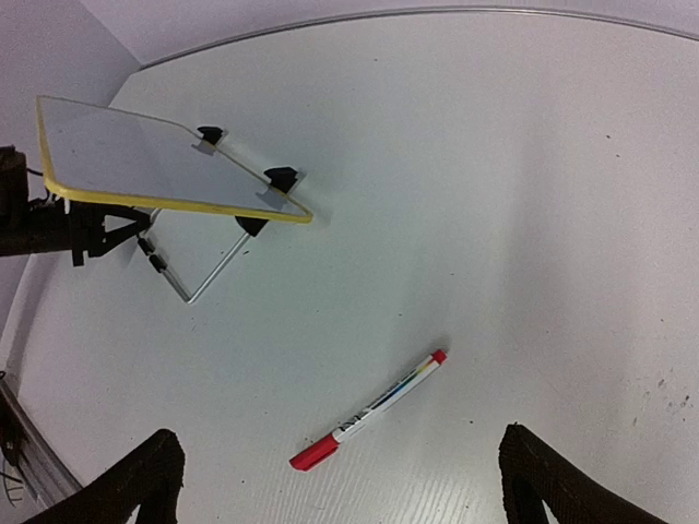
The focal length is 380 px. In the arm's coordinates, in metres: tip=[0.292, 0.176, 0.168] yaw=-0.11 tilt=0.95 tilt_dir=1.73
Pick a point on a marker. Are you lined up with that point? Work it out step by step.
Marker: at (326, 447)
Where the gripper would land if it went straight down: (429, 433)
Error right in the image ≈ -0.075 m
Error up in the image ≈ -0.009 m
Image right, in the arm's axes = (cos(yaw), sin(yaw)) = (cos(-0.11), sin(-0.11)) = (0.994, -0.110)
Image up, in the arm's axes = (-sin(yaw), cos(yaw)) = (0.110, 0.994)
Move = error right × image right + error up × image up = -0.075 × (0.994, -0.110) + (-0.009) × (0.110, 0.994) = (-0.076, -0.001) m
New position = tip + move = (0.292, 0.176) + (-0.076, -0.001) = (0.216, 0.175) m
Length of the move = √((-0.076)² + (-0.001)²) = 0.076 m
Lined up (within 0.02 m)? 0.076 ≥ 0.02, so no
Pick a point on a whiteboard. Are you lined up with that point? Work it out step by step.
Whiteboard: at (105, 155)
Where the gripper would land if it went straight down: (429, 433)
Error right in the image ≈ -0.180 m
Error up in the image ≈ 0.170 m
Image right, in the arm's axes = (cos(yaw), sin(yaw)) = (cos(-0.11), sin(-0.11)) = (0.994, -0.110)
Image up, in the arm's axes = (-sin(yaw), cos(yaw)) = (0.110, 0.994)
Move = error right × image right + error up × image up = -0.180 × (0.994, -0.110) + 0.170 × (0.110, 0.994) = (-0.160, 0.189) m
New position = tip + move = (0.292, 0.176) + (-0.160, 0.189) = (0.132, 0.365) m
Length of the move = √((-0.160)² + 0.189²) = 0.248 m
Lined up (within 0.02 m)? 0.248 ≥ 0.02, so no
